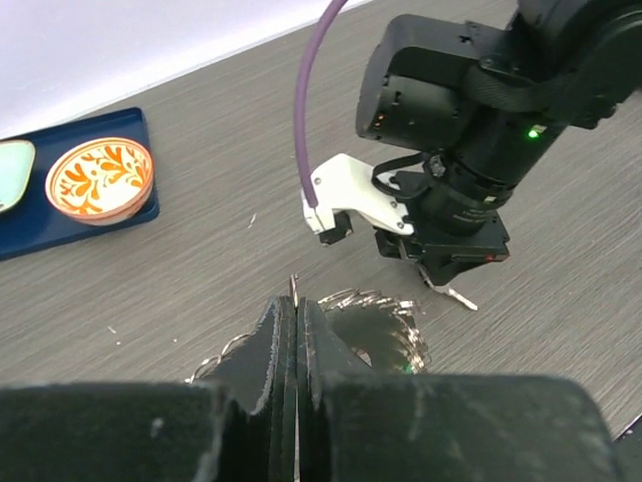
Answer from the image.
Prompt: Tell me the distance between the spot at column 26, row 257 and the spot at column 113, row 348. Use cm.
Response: 17 centimeters.

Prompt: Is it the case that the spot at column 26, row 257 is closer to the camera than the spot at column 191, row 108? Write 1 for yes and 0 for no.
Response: 1

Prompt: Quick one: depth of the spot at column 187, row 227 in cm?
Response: 51 centimeters.

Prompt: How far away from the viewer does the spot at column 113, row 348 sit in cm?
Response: 42 centimeters.

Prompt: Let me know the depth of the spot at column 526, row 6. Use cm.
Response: 24 centimeters.

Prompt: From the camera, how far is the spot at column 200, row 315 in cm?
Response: 44 centimeters.

